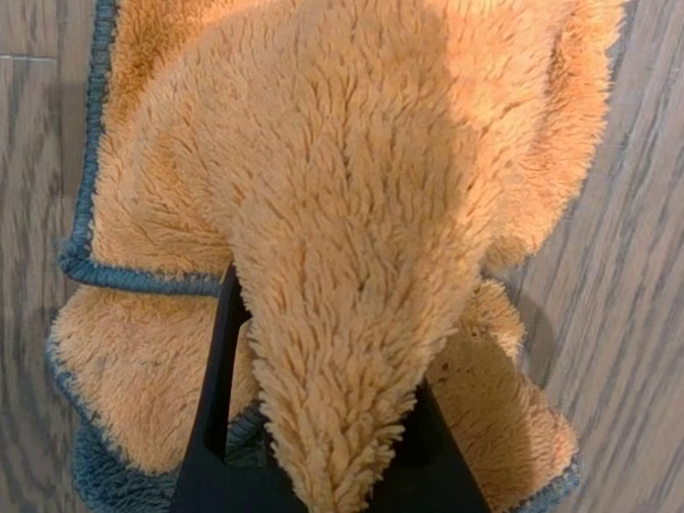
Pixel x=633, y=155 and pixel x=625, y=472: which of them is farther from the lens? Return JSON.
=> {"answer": "pixel x=625, y=472"}
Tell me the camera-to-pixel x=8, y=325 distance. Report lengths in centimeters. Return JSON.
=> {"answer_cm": 15.3}
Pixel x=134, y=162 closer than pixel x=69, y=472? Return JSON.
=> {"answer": true}
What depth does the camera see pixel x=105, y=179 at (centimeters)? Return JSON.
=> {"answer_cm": 13.5}
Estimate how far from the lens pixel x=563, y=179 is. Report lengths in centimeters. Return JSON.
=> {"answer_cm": 14.6}
